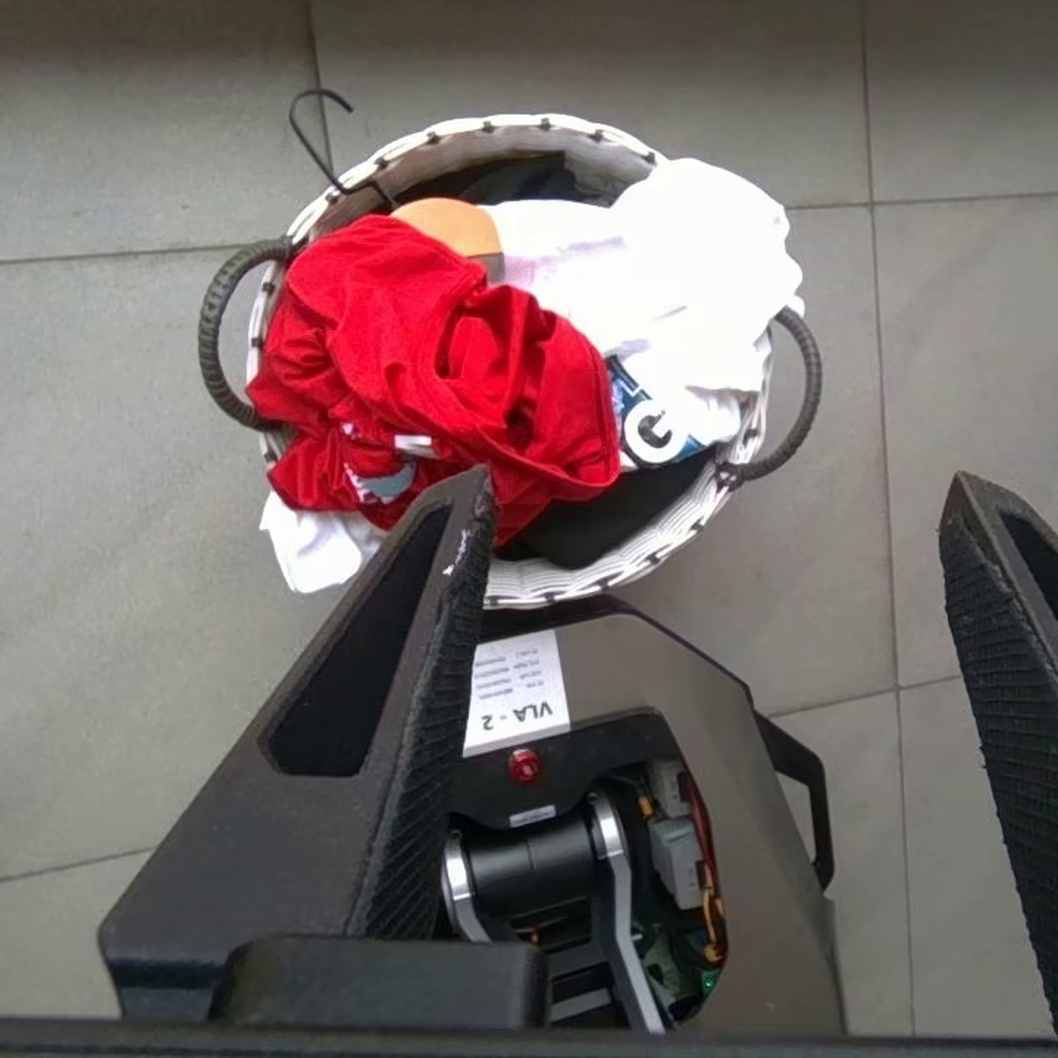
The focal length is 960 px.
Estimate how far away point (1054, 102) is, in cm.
120.8
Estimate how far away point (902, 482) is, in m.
1.239
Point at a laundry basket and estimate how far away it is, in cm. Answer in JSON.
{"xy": [460, 144], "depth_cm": 68.7}
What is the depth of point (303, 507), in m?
0.660
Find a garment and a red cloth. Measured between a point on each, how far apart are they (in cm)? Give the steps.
Garment: at (669, 274), depth ~ 71.0 cm
Red cloth: at (415, 350), depth ~ 59.2 cm
Difference across the image ~ 18.1 cm
Depth difference = 71.0 - 59.2 = 11.8 cm
Distance = sqrt(difference across the image**2 + depth difference**2) = sqrt(18.1**2 + 11.8**2) = 21.6 cm
